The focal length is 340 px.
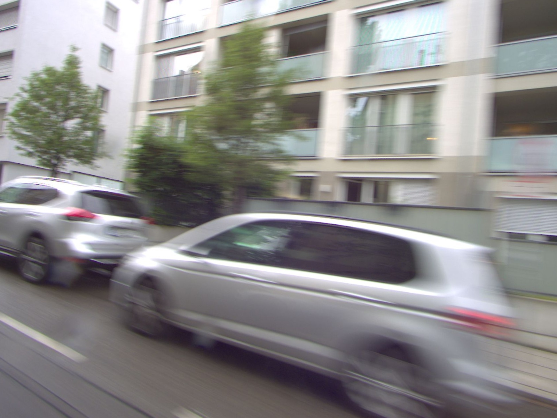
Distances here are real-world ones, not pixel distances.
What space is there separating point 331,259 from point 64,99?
1406cm

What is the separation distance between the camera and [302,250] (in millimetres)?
3433

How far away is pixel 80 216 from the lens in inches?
213

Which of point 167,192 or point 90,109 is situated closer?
point 167,192

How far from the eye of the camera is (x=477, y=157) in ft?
33.0

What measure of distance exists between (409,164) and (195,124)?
666cm

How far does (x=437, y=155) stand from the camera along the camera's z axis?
422 inches

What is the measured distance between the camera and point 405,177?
36.0ft

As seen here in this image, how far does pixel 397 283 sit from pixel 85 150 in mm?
13739

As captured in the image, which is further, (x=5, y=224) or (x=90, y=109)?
(x=90, y=109)

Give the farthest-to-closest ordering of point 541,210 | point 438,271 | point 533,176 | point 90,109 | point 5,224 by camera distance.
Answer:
point 90,109
point 541,210
point 5,224
point 533,176
point 438,271

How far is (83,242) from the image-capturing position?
5.35m

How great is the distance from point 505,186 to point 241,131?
24.9 ft

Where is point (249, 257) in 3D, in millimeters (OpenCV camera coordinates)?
(-352, 559, 4093)

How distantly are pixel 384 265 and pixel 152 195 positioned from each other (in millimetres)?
8434

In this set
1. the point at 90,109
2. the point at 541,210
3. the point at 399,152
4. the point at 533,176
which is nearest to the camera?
the point at 533,176

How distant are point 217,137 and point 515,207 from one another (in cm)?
864

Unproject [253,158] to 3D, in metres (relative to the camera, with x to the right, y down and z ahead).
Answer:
(-0.59, -1.17, 8.27)

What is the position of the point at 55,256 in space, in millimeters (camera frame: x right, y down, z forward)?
(-3457, 714, 5285)

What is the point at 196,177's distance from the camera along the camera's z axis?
11.2m

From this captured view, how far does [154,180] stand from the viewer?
10.1 m

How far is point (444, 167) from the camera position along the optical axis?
10.4 m

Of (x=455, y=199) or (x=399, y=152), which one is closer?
(x=455, y=199)
